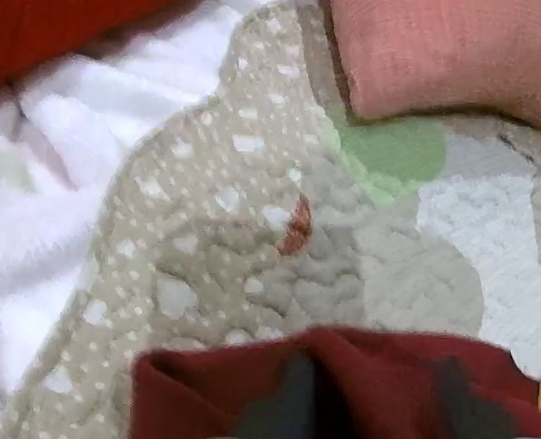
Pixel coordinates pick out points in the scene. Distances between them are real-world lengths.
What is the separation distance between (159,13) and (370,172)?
0.691ft

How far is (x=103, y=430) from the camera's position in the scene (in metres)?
0.141

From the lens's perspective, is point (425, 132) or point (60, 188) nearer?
point (60, 188)

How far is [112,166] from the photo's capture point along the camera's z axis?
0.210 metres

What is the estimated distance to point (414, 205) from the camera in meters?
0.252

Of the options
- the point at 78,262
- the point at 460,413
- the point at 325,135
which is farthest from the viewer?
the point at 325,135

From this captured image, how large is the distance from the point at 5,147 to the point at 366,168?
0.204m

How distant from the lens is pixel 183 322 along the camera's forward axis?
0.175 m

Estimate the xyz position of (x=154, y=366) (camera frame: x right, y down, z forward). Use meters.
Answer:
(-0.039, 0.046, 0.134)

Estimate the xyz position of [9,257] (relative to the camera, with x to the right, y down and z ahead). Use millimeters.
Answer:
(-116, 13, 168)

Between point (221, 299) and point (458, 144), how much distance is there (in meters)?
0.201

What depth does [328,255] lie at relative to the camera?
218mm

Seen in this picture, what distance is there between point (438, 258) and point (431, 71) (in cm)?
11.3

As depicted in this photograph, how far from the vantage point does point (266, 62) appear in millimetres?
293

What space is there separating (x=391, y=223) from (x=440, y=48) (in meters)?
0.113

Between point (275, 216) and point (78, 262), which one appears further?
point (275, 216)

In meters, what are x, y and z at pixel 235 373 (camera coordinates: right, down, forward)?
(-0.014, 0.053, 0.146)

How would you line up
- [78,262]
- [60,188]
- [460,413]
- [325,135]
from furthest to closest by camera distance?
[325,135] → [60,188] → [78,262] → [460,413]

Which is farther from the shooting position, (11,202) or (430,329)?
(430,329)

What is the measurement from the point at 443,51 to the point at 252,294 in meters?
0.181

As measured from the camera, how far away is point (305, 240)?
218mm

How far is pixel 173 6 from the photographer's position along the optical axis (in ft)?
1.060

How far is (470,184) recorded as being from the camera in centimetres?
27.4
